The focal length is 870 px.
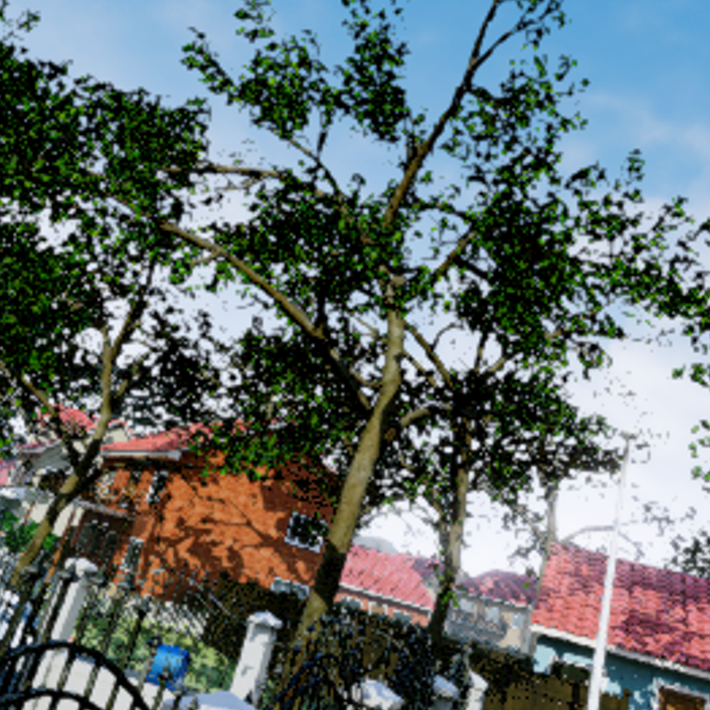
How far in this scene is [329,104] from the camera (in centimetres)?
1966

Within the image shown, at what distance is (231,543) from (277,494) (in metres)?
3.09

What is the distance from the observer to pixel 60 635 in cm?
1553

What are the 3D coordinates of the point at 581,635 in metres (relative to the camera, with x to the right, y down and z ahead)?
(8.00, 9.21, 32.36)

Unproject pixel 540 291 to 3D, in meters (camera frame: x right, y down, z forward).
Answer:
(4.45, -1.67, 20.42)

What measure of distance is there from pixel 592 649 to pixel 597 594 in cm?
267

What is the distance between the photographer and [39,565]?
2923 mm

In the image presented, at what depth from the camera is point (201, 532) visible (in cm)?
4333

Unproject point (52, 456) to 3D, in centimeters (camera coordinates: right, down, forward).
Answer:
(-1945, 571, 6059)

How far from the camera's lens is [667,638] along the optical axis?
3255 centimetres

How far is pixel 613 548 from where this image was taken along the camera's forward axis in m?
25.7

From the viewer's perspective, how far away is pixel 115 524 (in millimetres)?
47252

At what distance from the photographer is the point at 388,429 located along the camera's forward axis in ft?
62.6

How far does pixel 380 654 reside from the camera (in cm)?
2998
